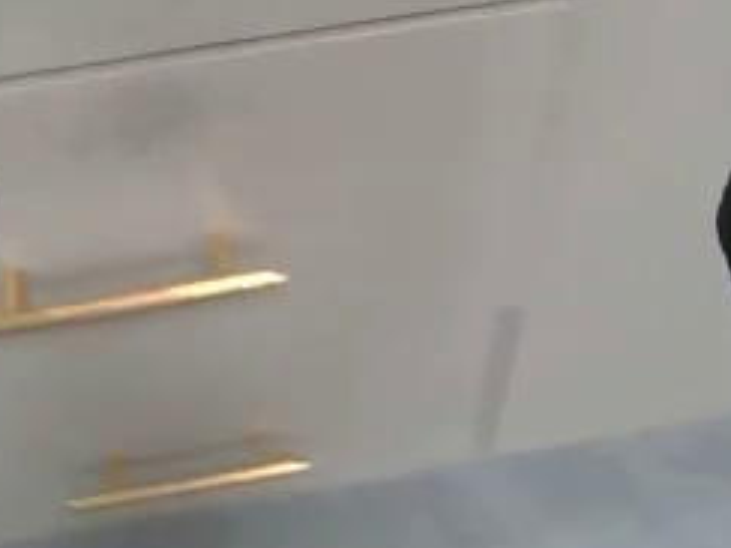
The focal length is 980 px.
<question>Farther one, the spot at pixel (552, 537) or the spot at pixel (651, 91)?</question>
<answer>The spot at pixel (552, 537).</answer>
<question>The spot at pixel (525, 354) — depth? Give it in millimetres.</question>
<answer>714 mm.</answer>
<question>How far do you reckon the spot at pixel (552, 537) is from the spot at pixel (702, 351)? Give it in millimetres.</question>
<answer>210 mm.</answer>
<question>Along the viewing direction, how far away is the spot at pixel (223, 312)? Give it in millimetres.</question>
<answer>577 mm.</answer>
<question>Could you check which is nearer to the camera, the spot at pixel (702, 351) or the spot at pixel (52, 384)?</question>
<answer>The spot at pixel (52, 384).</answer>
